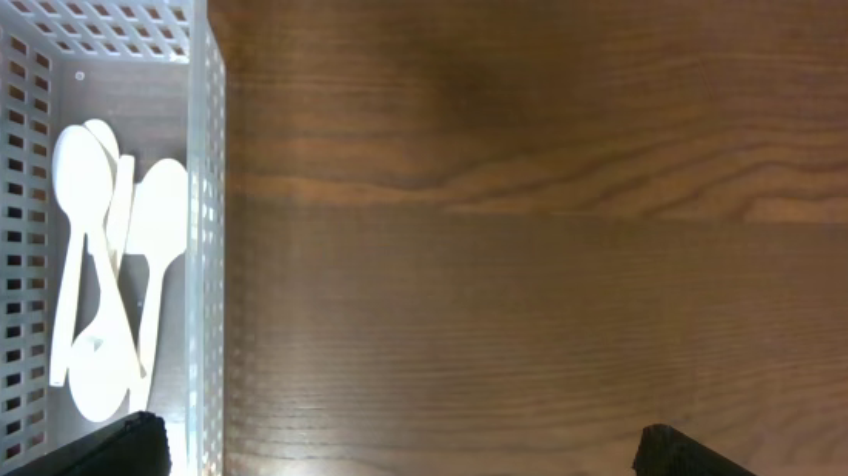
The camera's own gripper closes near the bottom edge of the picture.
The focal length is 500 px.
[INFO] the white spoon at pixel (x=158, y=231) side-to-side offset relative to the gripper: left: 15.4 cm
[INFO] the white basket at pixel (x=40, y=63) offset from gripper (L/R): left: 21.9 cm
[INFO] Image up/down needed from the tool axis for the white basket at pixel (x=40, y=63): up
[INFO] camera depth of the white spoon at pixel (x=158, y=231): 31.7 cm
